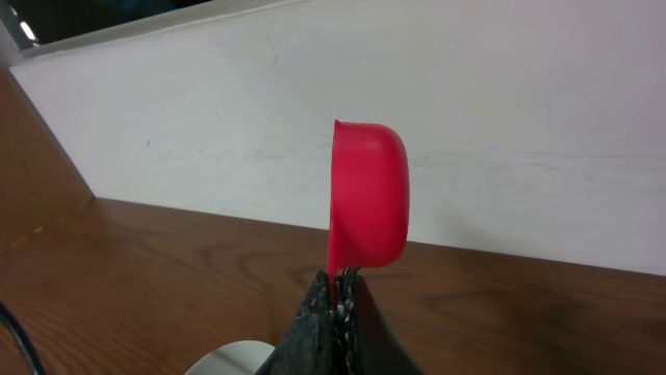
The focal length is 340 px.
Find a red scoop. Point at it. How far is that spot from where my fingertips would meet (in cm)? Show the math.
Where the fingertips would meet: at (328, 309), depth ≈ 9.5 cm
Red scoop: at (368, 165), depth ≈ 9.7 cm
Ahead = object depth - fingertip depth = 9.7 - 9.5 = 0.2 cm
Right of the fingertips ≈ 1.1 cm
Down from the fingertips ≈ -4.1 cm
Straight-line distance = sqrt(ahead^2 + right^2 + down^2) = sqrt(0.2^2 + 1.1^2 + (-4.1)^2) = 4.2 cm
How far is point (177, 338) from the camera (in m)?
0.463
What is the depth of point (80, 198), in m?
0.914
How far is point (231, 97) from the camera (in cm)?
52.4
